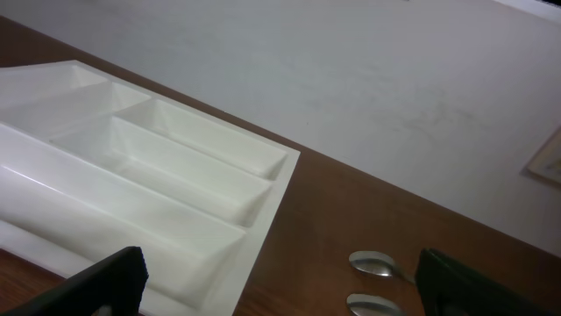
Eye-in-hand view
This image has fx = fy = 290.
sideways move to the shiny metal utensil seen at 372,262:
right by 4.8 inches
in-hand camera vertical offset from the gripper axis to the shiny metal utensil seen at 372,262:
down by 8.2 inches
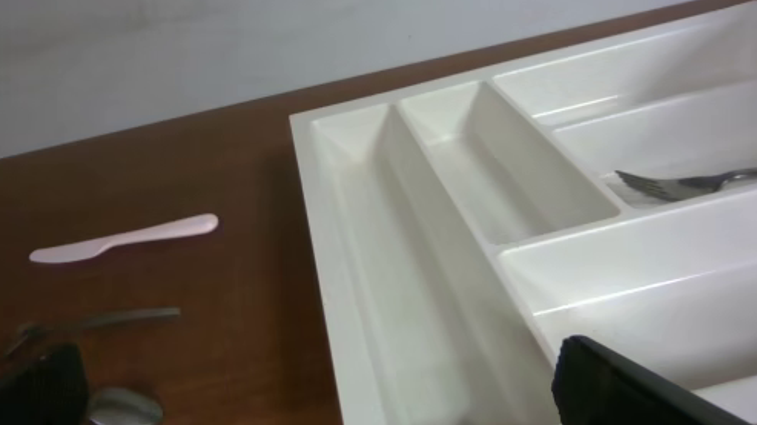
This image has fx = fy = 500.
sideways move to the shiny metal utensil seen at 668,189:
right by 9.3 inches
in-hand camera vertical offset from the gripper axis to the spoon seen at 123,410:
down by 6.4 inches
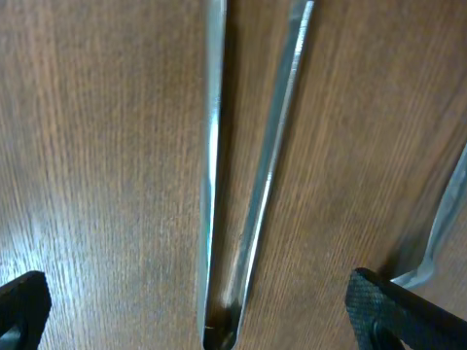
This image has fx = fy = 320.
sideways move to the shiny metal utensil seen at 416,277:
right by 5.1 inches
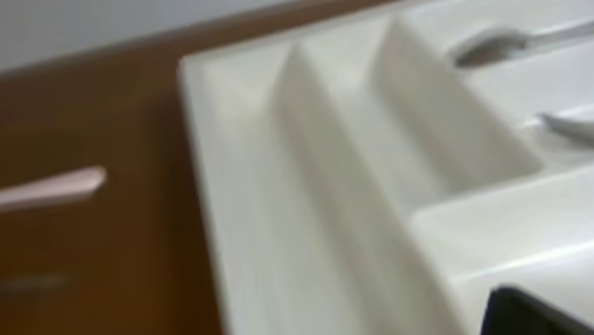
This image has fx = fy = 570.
sideways move to the shiny metal utensil seen at 502,42:
right by 9.0 inches
